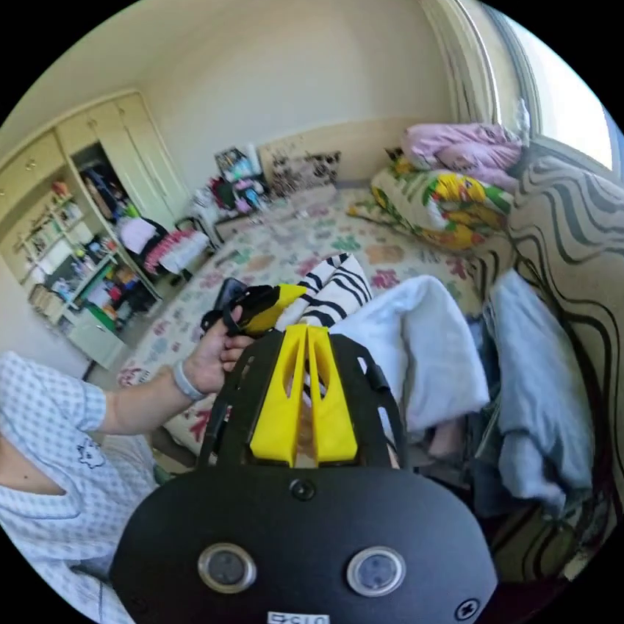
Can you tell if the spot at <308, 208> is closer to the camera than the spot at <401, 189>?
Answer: Nope.
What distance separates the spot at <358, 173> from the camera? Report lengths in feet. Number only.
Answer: 5.2
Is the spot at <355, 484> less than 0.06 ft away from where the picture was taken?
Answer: Nope.
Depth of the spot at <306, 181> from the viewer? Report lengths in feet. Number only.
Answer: 5.2
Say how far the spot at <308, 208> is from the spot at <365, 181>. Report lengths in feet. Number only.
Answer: 2.1
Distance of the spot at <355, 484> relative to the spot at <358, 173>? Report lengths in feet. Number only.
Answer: 6.7
